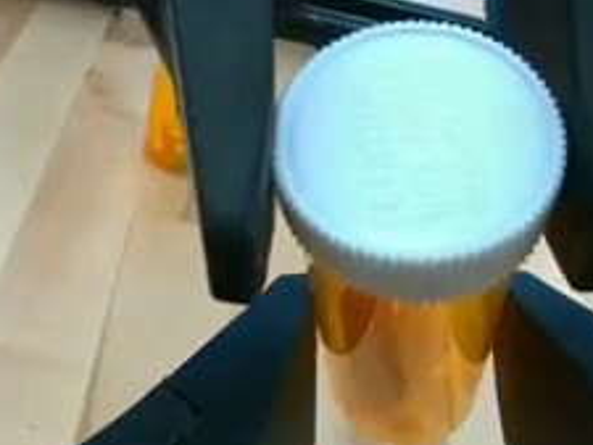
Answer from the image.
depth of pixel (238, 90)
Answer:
Approx. 77 millimetres
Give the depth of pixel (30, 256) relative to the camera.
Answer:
Approx. 347 millimetres
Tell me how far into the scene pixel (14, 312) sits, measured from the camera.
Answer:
Approx. 322 millimetres
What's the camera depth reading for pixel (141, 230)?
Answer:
Approx. 377 millimetres
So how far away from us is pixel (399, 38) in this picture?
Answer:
Approx. 75 millimetres
